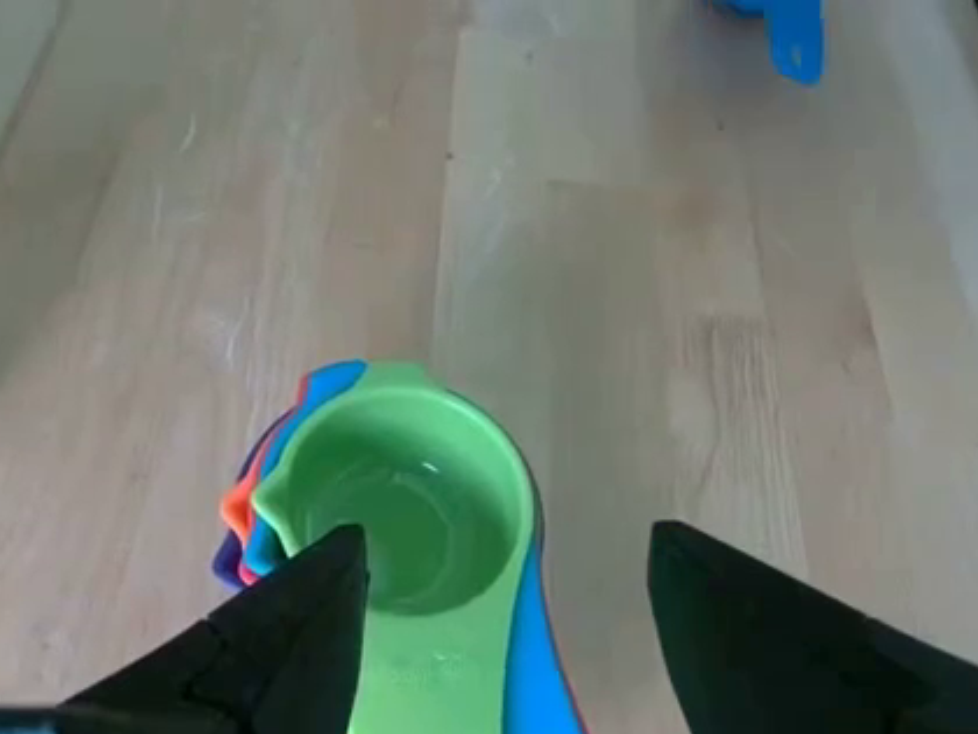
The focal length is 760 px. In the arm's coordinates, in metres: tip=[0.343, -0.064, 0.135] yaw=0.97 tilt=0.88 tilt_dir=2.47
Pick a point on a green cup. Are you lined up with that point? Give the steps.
Green cup: pixel (399, 464)
Spot straight below the gripper: (453, 656)
Offset right in the image ≈ -0.013 m
Offset up in the image ≈ 0.058 m
Image right, in the arm's axes = (cos(yaw), sin(yaw)) = (cos(0.97), sin(0.97)) = (0.565, 0.825)
Image up, in the arm's axes = (-sin(yaw), cos(yaw)) = (-0.825, 0.565)
Move = offset right * image right + offset up * image up = -0.013 * (0.565, 0.825) + 0.058 * (-0.825, 0.565) = (-0.055, 0.022) m
Goal = tip + move = (0.343, -0.064) + (-0.055, 0.022) = (0.288, -0.042) m
Distance to move = sqrt((-0.055)^2 + 0.022^2) = 0.059 m
Lined up (within 0.02 m)? 0.059 >= 0.02, so no
